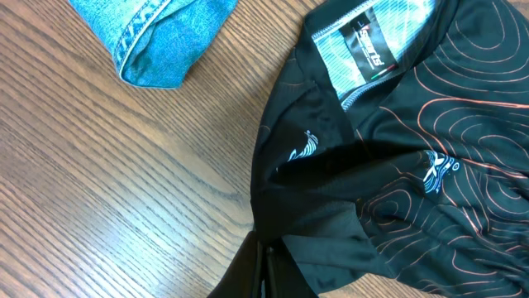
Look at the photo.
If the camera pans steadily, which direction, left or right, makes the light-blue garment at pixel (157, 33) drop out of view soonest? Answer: right
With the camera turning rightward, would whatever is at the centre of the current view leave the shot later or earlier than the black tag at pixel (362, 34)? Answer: earlier
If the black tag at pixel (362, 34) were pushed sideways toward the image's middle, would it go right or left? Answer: left
